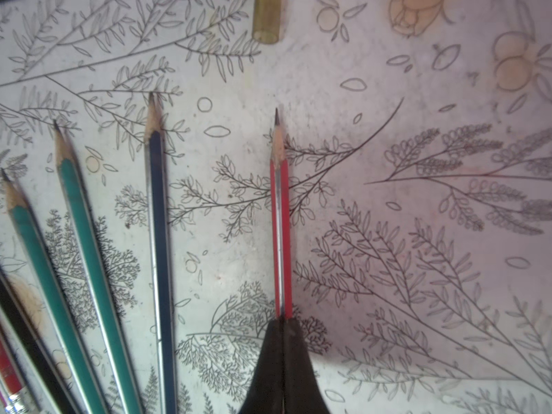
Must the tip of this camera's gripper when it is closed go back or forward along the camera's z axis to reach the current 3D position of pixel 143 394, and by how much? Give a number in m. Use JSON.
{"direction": "forward", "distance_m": 0.033}

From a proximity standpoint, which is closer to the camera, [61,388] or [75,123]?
[75,123]

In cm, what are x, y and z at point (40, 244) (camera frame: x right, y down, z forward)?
(-12.1, 1.8, 12.3)

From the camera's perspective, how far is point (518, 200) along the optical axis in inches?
3.21

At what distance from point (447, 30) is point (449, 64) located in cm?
1.0

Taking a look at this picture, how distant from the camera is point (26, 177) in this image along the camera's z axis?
0.121 m

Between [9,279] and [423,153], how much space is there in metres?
0.217

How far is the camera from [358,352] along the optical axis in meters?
0.100

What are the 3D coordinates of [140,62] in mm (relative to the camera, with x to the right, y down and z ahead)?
(-57, -57, 99)

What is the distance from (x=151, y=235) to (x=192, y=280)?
27 mm

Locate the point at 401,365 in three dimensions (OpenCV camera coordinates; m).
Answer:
(0.053, 0.062, 0.097)

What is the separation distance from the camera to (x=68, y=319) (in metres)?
0.127

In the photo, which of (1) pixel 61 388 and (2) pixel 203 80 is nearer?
(2) pixel 203 80

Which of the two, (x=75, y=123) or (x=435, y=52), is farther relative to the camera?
(x=75, y=123)

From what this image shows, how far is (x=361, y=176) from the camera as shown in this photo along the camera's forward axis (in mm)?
89

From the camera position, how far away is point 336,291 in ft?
0.321

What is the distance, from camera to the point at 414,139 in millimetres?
84

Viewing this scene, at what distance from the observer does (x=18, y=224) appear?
11.8 centimetres

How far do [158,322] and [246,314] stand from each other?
1.65 inches

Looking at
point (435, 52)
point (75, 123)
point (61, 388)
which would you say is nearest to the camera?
point (435, 52)

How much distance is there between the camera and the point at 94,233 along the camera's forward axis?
0.386ft

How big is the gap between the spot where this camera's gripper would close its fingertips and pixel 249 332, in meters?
0.021

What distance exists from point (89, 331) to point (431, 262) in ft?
0.561

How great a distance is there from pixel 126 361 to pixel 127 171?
9.2cm

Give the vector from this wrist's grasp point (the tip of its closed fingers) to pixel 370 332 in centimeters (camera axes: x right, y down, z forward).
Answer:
(3.7, 0.0, 0.2)

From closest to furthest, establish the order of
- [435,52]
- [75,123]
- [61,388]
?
[435,52] → [75,123] → [61,388]

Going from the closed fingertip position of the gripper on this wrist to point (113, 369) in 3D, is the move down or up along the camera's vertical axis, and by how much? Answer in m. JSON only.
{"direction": "down", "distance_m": 0.027}
